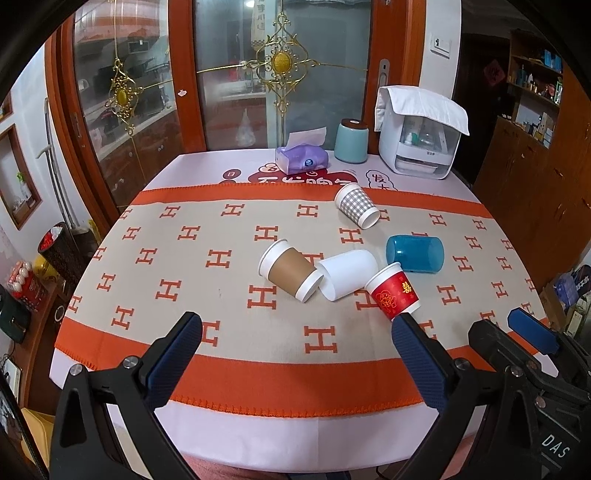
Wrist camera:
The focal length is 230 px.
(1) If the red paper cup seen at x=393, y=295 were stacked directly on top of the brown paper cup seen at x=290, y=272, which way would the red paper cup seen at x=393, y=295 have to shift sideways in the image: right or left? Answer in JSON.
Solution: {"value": "left"}
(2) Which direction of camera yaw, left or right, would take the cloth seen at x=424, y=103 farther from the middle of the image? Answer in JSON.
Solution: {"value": "left"}
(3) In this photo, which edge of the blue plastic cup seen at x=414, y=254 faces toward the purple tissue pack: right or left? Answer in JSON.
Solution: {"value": "left"}
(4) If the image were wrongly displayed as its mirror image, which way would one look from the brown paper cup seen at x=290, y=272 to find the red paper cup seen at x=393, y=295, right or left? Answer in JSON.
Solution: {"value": "left"}
